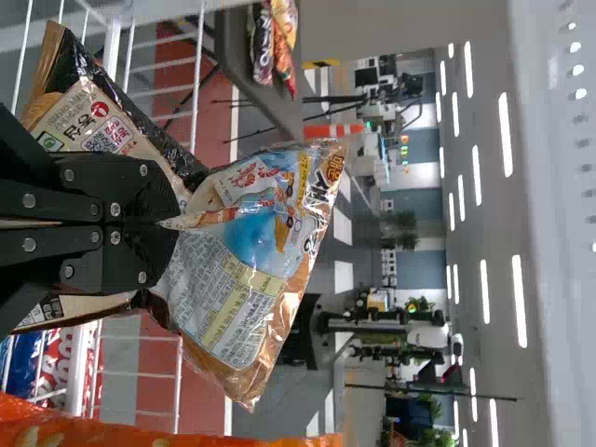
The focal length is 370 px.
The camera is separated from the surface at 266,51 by 108.6 centimetres.
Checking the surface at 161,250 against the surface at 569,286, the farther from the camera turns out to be the surface at 569,286.
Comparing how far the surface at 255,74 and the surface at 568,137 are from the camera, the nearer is the surface at 568,137.
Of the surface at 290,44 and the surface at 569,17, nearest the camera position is the surface at 569,17.
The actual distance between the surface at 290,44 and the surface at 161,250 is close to 139.9 centimetres.
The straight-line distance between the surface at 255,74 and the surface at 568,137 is 101.6 centimetres.
